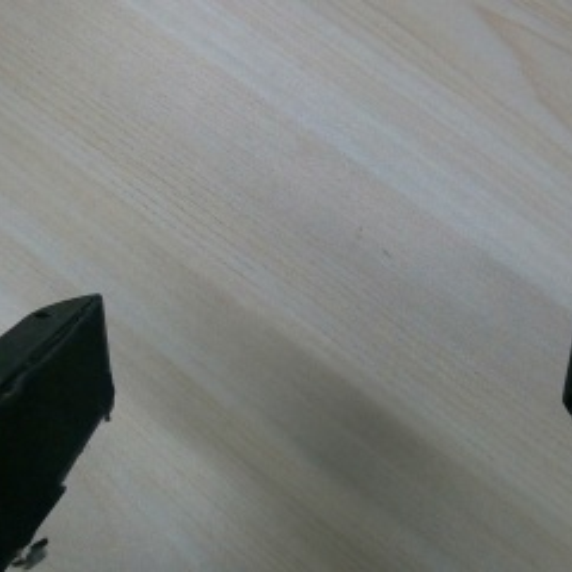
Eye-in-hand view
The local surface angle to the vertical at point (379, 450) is 90 deg.
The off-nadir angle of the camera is 12 deg.
